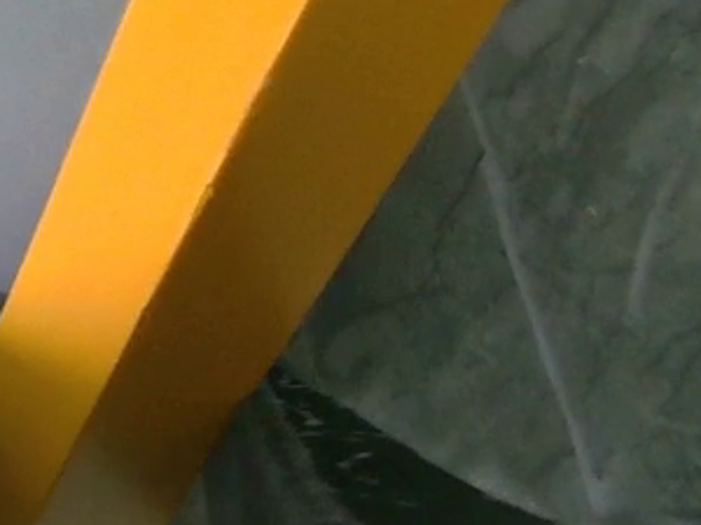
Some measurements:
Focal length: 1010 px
Measured from the camera, point [384, 453] is 3.7 in away.
The camera sees point [5, 470] at a depth of 4.4 in.
Point [206, 66] lies at roughly 3.3 in from the camera.
The depth at point [209, 29] is 3.3 in.
